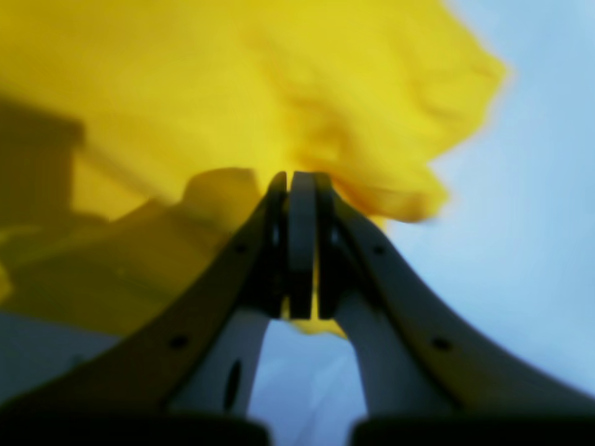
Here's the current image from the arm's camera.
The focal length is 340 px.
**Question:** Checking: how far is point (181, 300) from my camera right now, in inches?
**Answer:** Depth: 2.7 in.

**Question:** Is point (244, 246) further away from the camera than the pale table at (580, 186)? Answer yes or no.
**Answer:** no

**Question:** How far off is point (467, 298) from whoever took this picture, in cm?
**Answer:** I'd estimate 25.7 cm.

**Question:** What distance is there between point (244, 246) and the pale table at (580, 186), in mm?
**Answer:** Best guess: 305 mm.

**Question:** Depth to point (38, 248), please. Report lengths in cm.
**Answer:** The camera is 13.3 cm from point (38, 248).

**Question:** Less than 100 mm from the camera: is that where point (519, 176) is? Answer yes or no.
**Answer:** no

